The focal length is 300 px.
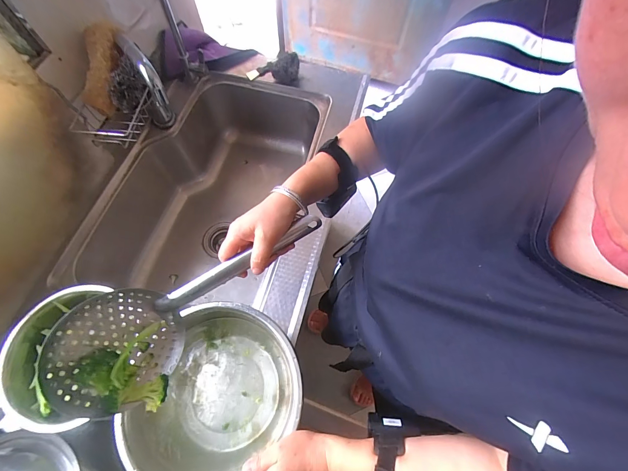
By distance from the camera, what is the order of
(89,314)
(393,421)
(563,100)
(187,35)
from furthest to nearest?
(187,35) > (393,421) > (89,314) > (563,100)

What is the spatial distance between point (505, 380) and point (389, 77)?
5.590 ft

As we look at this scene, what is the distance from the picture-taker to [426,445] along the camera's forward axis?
349 mm

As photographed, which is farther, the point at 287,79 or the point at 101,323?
the point at 287,79

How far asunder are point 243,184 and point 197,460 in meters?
0.728

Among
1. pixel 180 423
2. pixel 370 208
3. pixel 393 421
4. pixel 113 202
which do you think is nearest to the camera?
pixel 393 421

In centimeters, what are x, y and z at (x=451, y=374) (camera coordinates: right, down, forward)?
(11.0, 11.1, 24.4)

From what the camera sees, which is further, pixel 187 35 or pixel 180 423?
pixel 187 35

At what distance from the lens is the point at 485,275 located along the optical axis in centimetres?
23.2

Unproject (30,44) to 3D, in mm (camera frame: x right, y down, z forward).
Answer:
(-478, -321, 513)

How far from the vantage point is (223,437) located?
0.471m

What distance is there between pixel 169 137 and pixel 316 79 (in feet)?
1.327

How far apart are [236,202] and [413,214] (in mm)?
787

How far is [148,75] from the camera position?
1.696ft

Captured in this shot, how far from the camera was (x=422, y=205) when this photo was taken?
0.261m

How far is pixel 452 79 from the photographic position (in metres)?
0.236

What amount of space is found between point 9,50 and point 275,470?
70.7cm

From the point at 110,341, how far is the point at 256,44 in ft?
7.919

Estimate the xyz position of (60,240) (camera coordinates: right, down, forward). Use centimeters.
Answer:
(-50.5, 1.0, 60.6)

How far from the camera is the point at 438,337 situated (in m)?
0.255

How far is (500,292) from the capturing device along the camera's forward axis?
0.730 feet

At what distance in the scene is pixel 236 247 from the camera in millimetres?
385

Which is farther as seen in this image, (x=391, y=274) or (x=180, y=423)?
(x=180, y=423)
